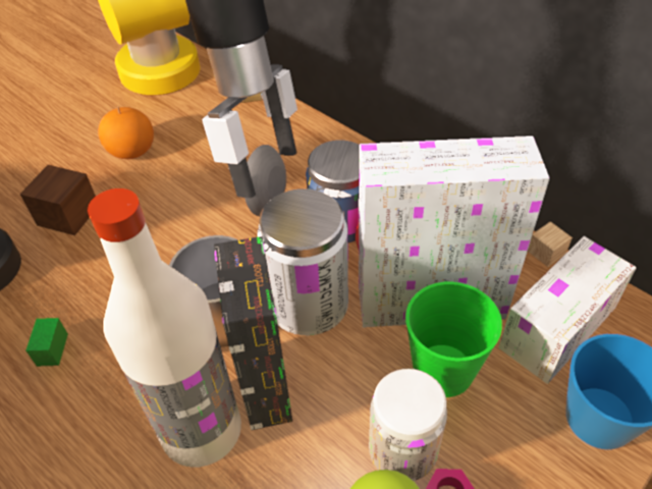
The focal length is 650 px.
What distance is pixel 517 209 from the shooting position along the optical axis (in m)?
0.567

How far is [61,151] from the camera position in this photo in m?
0.903

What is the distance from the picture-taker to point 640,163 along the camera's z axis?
0.995 m

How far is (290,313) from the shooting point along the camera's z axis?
0.659 meters

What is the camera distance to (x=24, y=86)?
100.6cm

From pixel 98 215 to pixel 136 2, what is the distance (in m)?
0.589

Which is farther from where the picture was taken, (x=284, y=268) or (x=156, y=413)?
(x=284, y=268)

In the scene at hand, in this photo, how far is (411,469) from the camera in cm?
55.8

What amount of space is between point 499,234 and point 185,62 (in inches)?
23.22

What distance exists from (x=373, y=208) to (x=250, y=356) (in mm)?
161

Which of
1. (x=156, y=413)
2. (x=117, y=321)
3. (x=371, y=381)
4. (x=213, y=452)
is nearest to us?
(x=117, y=321)

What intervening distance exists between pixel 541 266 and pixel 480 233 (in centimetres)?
19.0

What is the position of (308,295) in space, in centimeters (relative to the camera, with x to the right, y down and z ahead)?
(-1.7, 5.0, 63.3)

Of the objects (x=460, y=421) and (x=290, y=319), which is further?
(x=290, y=319)

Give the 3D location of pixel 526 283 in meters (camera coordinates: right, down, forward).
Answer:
(0.226, 0.044, 0.727)

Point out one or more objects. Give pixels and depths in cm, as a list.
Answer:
- jar (306,260): 59.8 cm
- box (564,309): 61.6 cm
- cube (549,243): 72.3 cm

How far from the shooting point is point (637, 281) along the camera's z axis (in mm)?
1135

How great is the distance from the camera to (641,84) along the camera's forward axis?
91.9cm
